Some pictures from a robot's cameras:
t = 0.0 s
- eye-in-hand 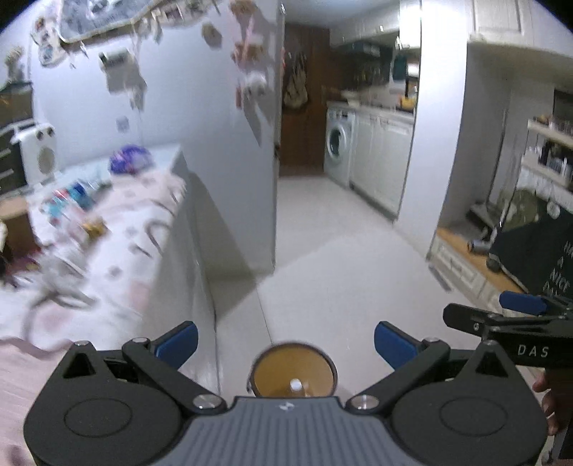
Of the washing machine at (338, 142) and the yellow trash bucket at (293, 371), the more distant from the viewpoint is the washing machine.
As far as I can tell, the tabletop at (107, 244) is 12.3 in from the camera.
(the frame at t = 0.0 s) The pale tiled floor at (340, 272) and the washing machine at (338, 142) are 69.5 in apart.
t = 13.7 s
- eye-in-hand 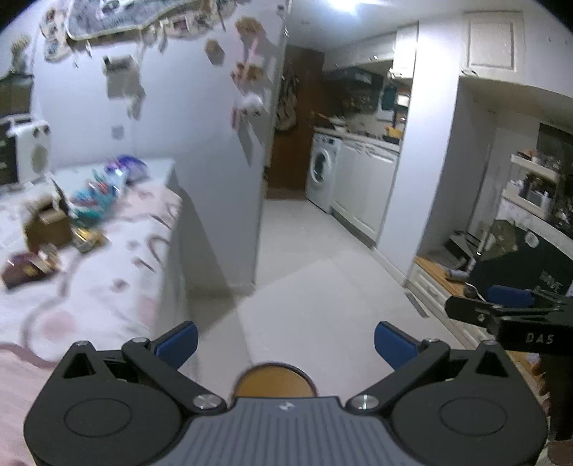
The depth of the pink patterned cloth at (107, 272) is 10.9 in.
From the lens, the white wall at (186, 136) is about 38.7 in away.
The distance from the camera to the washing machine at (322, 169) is 110.6 in.
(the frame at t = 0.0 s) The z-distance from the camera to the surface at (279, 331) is 45.9 in.
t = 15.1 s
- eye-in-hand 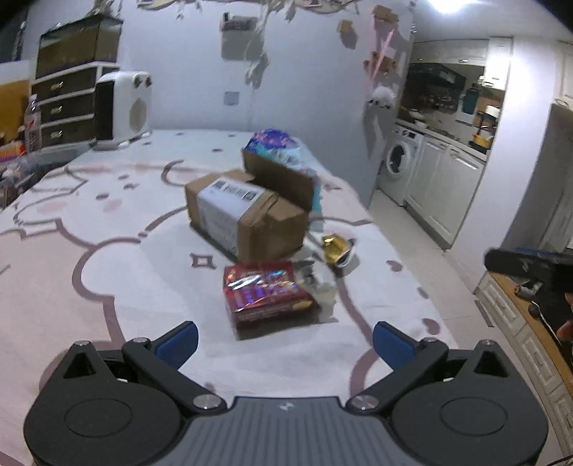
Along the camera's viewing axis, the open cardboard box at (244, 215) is 9.9 in out.
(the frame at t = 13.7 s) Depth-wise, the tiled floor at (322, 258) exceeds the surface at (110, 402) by 75.9 in.
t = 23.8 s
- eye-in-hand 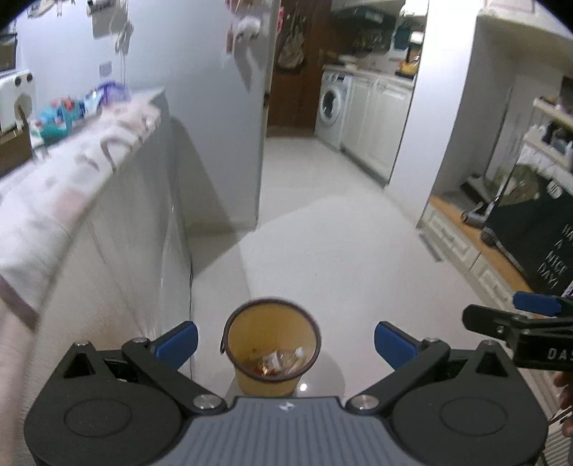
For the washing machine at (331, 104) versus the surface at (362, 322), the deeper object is the washing machine at (331, 104).
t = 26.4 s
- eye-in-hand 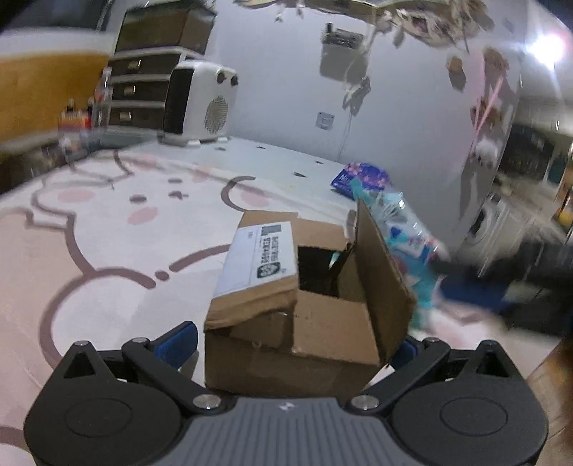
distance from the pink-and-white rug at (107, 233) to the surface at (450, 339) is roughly 13.9 in
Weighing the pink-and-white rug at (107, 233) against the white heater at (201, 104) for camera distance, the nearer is the pink-and-white rug.
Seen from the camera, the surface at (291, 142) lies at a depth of 34.0 in.
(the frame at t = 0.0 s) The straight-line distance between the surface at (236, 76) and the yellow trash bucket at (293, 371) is 45.5 in.
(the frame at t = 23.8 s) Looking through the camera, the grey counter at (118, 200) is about 11.6 in away.
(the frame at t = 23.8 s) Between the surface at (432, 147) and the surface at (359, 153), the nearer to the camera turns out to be the surface at (432, 147).
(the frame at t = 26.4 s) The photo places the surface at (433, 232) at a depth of 35.9 in.
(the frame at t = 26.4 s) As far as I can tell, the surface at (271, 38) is 26.8 in from the camera.
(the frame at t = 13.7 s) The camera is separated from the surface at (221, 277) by 54.9 in.
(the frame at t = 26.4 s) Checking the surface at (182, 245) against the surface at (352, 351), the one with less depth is the surface at (352, 351).
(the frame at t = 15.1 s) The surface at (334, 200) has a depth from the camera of 18.1 in.
